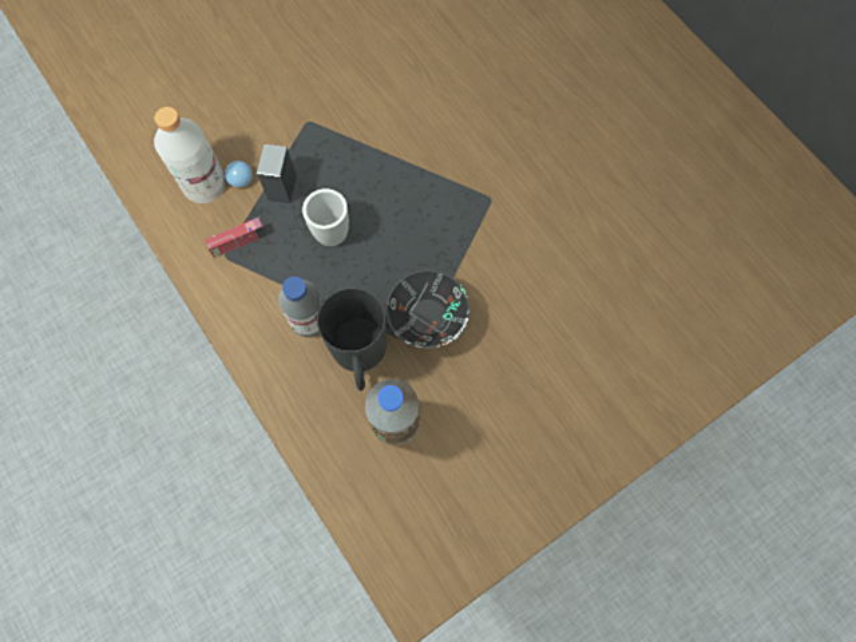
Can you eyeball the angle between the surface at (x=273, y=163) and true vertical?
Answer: about 90 deg
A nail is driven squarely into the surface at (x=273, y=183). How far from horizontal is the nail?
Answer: about 0 deg
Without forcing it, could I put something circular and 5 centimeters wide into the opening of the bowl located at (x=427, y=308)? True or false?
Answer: true
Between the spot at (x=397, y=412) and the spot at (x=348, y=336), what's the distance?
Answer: about 20 centimeters
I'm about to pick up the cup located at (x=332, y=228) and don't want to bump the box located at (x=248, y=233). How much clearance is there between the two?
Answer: about 7 centimeters
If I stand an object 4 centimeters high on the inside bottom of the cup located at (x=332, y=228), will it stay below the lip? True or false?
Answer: true
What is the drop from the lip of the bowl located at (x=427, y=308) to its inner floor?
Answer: about 4 centimeters
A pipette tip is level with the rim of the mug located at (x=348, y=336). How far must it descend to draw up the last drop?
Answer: about 11 centimeters
